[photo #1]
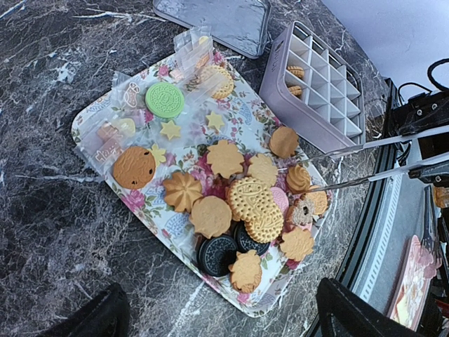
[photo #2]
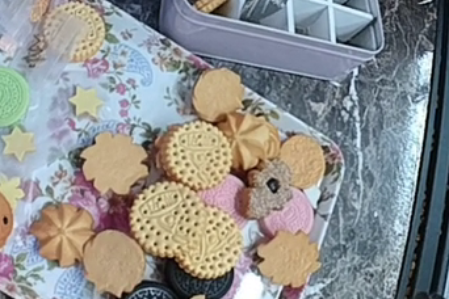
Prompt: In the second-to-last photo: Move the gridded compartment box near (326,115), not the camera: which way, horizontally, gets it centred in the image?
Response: left

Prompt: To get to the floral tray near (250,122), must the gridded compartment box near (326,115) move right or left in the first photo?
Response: left

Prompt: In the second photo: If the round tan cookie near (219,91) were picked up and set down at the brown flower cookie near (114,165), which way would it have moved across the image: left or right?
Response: left

